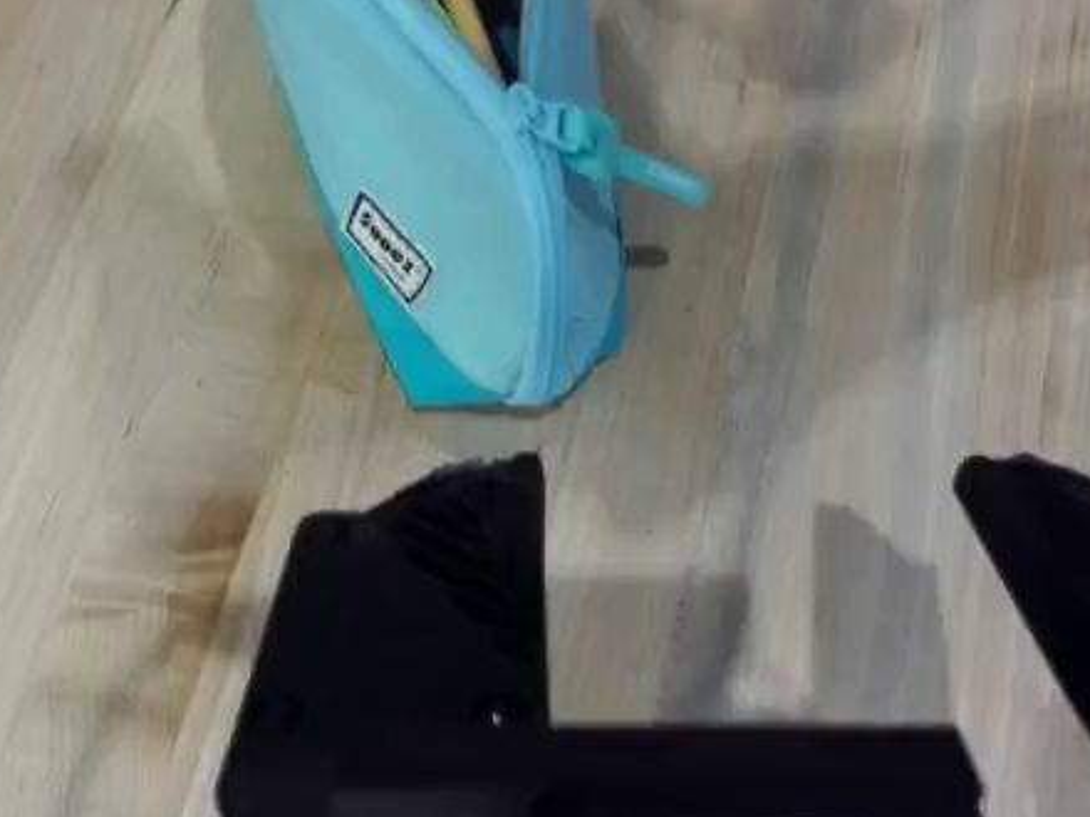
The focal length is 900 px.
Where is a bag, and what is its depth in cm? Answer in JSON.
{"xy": [466, 164], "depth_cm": 23.5}
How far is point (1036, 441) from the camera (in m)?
0.312
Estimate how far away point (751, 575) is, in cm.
29.3
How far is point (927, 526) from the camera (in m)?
0.301
